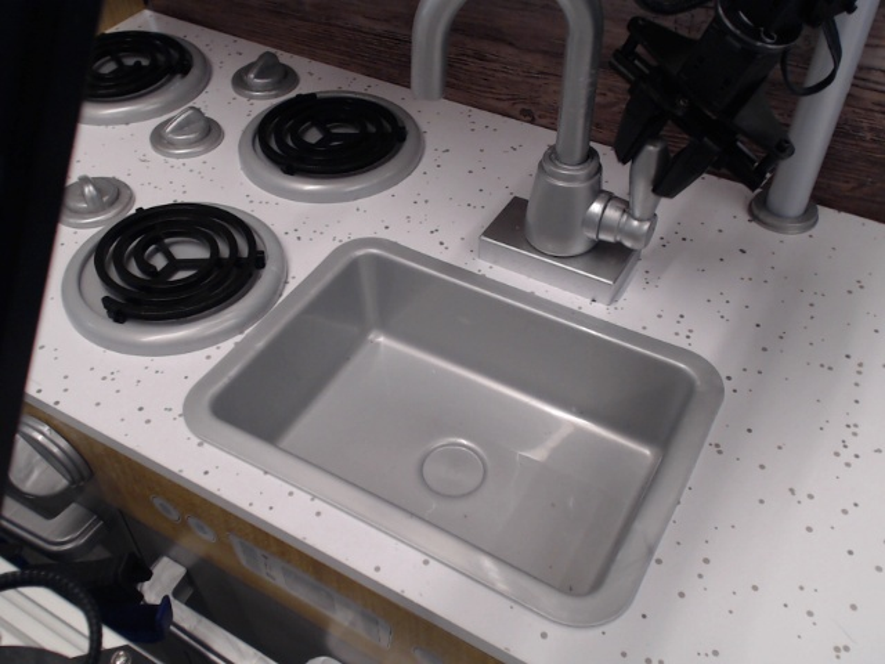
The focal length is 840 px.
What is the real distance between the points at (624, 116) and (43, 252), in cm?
34.8
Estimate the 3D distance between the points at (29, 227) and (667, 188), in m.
0.361
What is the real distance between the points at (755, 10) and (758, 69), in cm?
3.7
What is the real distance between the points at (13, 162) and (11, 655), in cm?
19.1
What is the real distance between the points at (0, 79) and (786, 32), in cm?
33.6
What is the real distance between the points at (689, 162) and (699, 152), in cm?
0.9
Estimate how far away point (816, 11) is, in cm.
34.8
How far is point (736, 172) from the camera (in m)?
0.420
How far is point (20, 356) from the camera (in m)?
0.157
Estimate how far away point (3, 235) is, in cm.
14.3
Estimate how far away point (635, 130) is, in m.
0.439
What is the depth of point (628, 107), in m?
0.433
